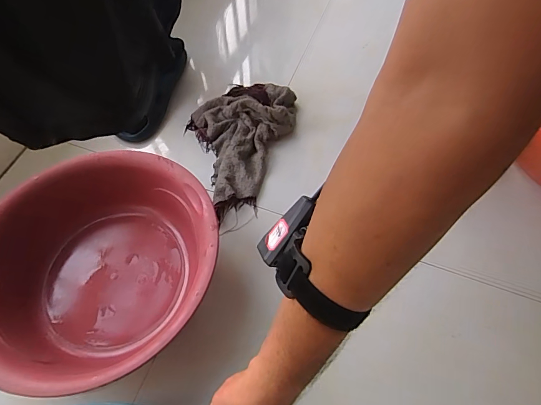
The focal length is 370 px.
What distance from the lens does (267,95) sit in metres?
0.764

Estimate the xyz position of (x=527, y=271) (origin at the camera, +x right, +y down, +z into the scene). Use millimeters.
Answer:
(624, 169, 917)

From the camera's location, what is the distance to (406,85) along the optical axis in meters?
0.209

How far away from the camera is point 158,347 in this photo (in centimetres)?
47.1

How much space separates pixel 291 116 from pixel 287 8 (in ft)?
4.507

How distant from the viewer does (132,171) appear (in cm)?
62.8

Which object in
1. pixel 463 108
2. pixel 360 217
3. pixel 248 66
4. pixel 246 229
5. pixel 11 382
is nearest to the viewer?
pixel 463 108

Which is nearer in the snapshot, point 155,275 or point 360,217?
point 360,217

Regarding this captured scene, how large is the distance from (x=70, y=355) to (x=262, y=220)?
1.204 ft

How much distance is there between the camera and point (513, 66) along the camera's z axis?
0.545 feet

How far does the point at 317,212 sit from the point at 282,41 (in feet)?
5.980

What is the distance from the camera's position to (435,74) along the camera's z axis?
0.626 ft

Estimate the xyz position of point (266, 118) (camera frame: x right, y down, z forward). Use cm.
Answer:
(-0.8, -17.0, 74.1)

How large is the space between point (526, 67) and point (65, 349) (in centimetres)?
61.6

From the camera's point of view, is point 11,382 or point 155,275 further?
point 155,275

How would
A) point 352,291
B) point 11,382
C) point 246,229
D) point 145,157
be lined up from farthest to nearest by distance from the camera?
point 246,229 > point 145,157 > point 11,382 > point 352,291

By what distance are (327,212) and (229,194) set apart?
447mm

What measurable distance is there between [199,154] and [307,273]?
1.790 ft

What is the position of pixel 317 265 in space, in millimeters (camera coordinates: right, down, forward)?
(32, 43, 254)

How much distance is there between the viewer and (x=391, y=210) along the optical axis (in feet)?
0.684

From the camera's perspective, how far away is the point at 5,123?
0.283 metres

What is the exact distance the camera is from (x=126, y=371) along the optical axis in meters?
0.457

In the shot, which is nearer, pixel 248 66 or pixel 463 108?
pixel 463 108
